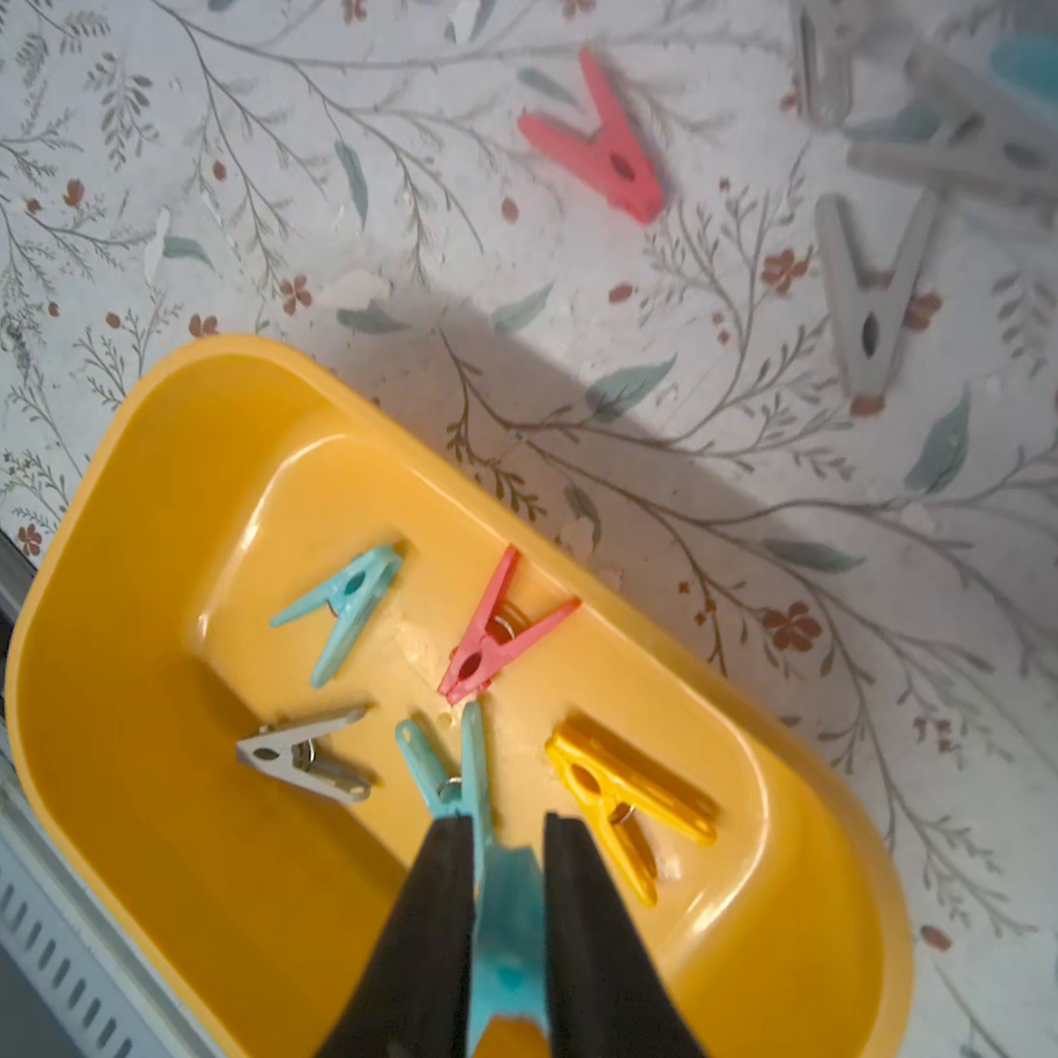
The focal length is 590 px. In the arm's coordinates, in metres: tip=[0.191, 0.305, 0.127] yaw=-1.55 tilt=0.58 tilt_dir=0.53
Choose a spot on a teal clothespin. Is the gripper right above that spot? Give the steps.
Teal clothespin: at (351, 592)
Spot straight below the gripper: (508, 857)
Offset right in the image ≈ -0.092 m
Offset up in the image ≈ 0.030 m
Image right, in the arm's axes = (cos(yaw), sin(yaw)) = (cos(-1.55), sin(-1.55)) = (0.021, -1.000)
Image up, in the arm's axes = (-sin(yaw), cos(yaw)) = (1.000, 0.021)
Move = offset right × image right + offset up × image up = -0.092 × (0.021, -1.000) + 0.030 × (1.000, 0.021) = (0.028, 0.093) m
New position = tip + move = (0.191, 0.305) + (0.028, 0.093) = (0.219, 0.398) m
Distance to move = √(0.028² + 0.093²) = 0.097 m
Lined up (within 0.02 m)? 0.097 ≥ 0.02, so no
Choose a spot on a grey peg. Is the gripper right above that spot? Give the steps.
Grey peg: at (280, 751)
Spot straight below the gripper: (508, 857)
Offset right in the image ≈ -0.121 m
Offset up in the image ≈ -0.026 m, ignoring height (the point only appears above the landing spot because of the viewpoint)
Image right, in the arm's axes = (cos(yaw), sin(yaw)) = (cos(-1.55), sin(-1.55)) = (0.021, -1.000)
Image up, in the arm's axes = (-sin(yaw), cos(yaw)) = (1.000, 0.021)
Move = offset right × image right + offset up × image up = -0.121 × (0.021, -1.000) + (-0.026) × (1.000, 0.021) = (-0.029, 0.120) m
New position = tip + move = (0.191, 0.305) + (-0.029, 0.120) = (0.162, 0.425) m
Distance to move = √((-0.029)² + 0.120²) = 0.123 m
Lined up (within 0.02 m)? 0.123 ≥ 0.02, so no
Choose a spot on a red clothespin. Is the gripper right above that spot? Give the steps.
Red clothespin: at (604, 160)
Spot straight below the gripper: (508, 857)
Offset right in the image ≈ 0.000 m
Offset up in the image ≈ 0.162 m
Image right, in the arm's axes = (cos(yaw), sin(yaw)) = (cos(-1.55), sin(-1.55)) = (0.021, -1.000)
Image up, in the arm's axes = (-sin(yaw), cos(yaw)) = (1.000, 0.021)
Move = offset right × image right + offset up × image up = 0.000 × (0.021, -1.000) + 0.162 × (1.000, 0.021) = (0.162, 0.003) m
New position = tip + move = (0.191, 0.305) + (0.162, 0.003) = (0.353, 0.308) m
Distance to move = √(0.162² + 0.003²) = 0.162 m
Lined up (within 0.02 m)? 0.162 ≥ 0.02, so no
